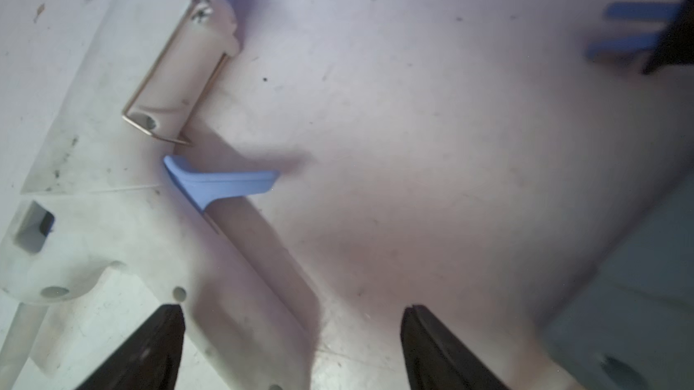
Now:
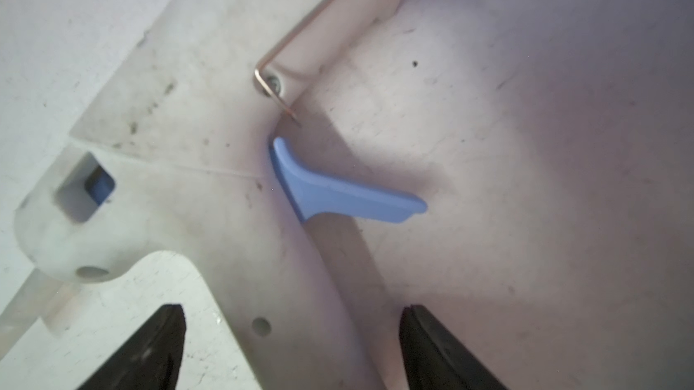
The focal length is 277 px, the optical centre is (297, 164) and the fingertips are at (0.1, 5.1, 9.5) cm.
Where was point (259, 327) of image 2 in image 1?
[178, 295]
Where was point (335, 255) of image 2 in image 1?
[246, 235]
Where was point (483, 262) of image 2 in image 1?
[350, 207]
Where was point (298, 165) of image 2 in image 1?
[184, 170]
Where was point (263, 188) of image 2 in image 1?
[161, 193]
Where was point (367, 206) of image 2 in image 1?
[238, 185]
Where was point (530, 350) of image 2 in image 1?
[402, 263]
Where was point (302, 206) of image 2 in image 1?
[196, 199]
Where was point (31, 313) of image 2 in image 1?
[21, 349]
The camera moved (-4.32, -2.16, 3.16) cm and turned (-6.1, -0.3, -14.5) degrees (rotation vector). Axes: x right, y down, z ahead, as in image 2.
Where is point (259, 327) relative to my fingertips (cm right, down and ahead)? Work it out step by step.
In image 1: (178, 295)
Lens distortion: small
With the camera's turn undone = (178, 295) rotated by (6.1, 0.3, 14.5) degrees = (160, 229)
Shift in x = 160 - 259 = -99 px
Pixels from centre = 160 - 297 = -137 px
Depth = (focal length * move right - pixels from centre * move ahead) / shift = (277 * (-4.32) - (-137) * 3.16) / (-99) = (-1196.64 - (-432.92)) / (-99) = -763.72 / (-99) = 7.7 cm
Right of the camera ~ -1.1 cm
Down from the camera ~ 4.3 cm
Offset = (right, down, depth) - fingertips = (-1.1, 4.3, 7.7) - (0.1, 5.1, 9.5) = (-1.2, -0.8, -1.8) cm
Is that point where the fingertips would close? maybe
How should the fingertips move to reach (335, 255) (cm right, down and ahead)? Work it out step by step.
In image 1: (246, 235)
Lens distortion: small
With the camera's turn undone = (246, 235) rotated by (6.1, 0.3, 14.5) degrees = (236, 190)
Shift in x = 236 - 335 = -99 px
Pixels from centre = 236 - 297 = -61 px
Depth = (focal length * move right - pixels from centre * move ahead) / shift = (277 * (-4.32) - (-61) * 3.16) / (-99) = (-1196.64 - (-192.76)) / (-99) = -1003.88 / (-99) = 10.1 cm
Right of the camera ~ 1.4 cm
Down from the camera ~ 3.1 cm
Offset = (right, down, depth) - fingertips = (1.4, 3.1, 10.1) - (0.1, 5.1, 9.5) = (1.3, -2.0, 0.6) cm
Is that point where the fingertips would close? maybe
